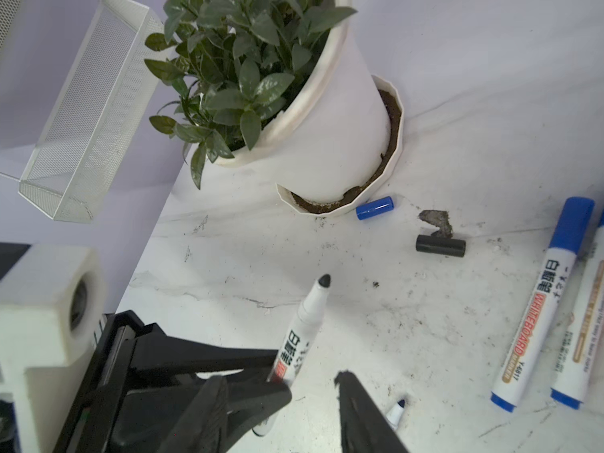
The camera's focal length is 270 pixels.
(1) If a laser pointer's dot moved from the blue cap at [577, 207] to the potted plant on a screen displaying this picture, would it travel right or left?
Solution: left
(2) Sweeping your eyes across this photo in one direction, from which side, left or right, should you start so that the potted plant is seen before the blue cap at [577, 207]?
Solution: left
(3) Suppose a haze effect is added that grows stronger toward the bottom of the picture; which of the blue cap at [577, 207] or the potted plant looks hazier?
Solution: the blue cap
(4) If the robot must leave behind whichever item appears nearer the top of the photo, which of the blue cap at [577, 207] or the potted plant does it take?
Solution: the blue cap
